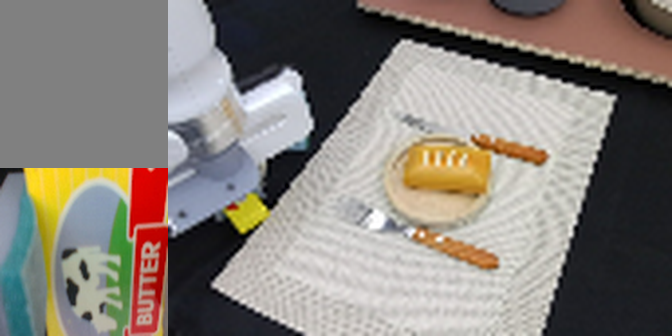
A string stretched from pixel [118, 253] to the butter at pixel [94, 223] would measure 1.3 centimetres.
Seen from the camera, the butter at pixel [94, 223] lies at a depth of 7.6 centimetres.
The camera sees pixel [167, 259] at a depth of 8.1 centimetres.
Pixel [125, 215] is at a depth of 7.5 centimetres.
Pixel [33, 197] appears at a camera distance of 7.3 centimetres.
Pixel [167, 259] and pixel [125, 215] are 2.1 centimetres apart.
